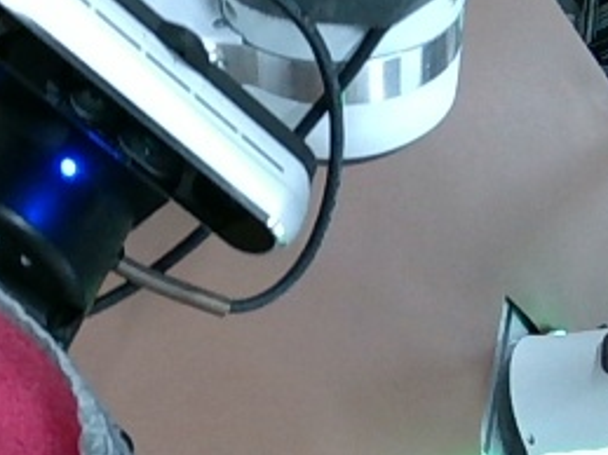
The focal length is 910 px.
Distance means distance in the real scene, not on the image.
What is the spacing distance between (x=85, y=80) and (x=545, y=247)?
3.086 ft

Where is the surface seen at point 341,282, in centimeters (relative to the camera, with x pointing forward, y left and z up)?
(74.7, -2.8, -4.4)

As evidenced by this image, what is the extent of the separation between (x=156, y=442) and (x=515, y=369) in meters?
0.46

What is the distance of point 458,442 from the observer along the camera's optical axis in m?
0.81

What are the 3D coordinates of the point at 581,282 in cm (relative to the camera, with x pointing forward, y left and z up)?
(112.5, -32.2, -6.4)

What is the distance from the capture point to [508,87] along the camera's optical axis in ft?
3.76

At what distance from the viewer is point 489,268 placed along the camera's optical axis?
37.60 inches

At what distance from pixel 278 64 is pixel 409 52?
0.04m

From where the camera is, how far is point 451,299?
0.88m

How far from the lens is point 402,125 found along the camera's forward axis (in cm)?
32.3

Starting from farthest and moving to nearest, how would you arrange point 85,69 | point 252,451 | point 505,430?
point 505,430 > point 252,451 > point 85,69

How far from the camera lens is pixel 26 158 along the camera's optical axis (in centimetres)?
19.9

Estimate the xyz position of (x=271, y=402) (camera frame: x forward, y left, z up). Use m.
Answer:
(0.637, 0.024, -0.121)

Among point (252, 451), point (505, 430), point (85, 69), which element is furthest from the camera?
point (505, 430)

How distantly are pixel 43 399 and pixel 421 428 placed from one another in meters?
0.64

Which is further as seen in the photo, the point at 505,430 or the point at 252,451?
the point at 505,430

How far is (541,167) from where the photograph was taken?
1.14m

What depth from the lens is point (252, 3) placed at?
0.952 feet

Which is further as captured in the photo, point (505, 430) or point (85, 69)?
point (505, 430)

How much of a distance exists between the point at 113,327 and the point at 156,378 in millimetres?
43

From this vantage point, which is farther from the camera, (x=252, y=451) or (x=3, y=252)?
(x=252, y=451)

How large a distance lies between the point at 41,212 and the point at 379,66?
0.471 feet

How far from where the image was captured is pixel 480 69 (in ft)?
3.59
